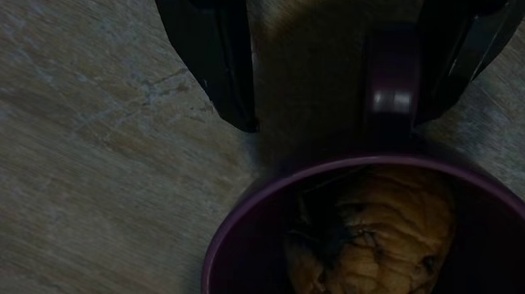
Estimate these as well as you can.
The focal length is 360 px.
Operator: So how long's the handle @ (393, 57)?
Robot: Taking its longest dimension, the handle @ (393, 57) measures about 2.6 cm.
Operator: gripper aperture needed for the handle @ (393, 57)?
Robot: The handle @ (393, 57) is roughly 1.2 cm across.
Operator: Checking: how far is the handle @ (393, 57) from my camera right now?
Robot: Along the camera's viewing axis, the handle @ (393, 57) is 8.2 cm out.
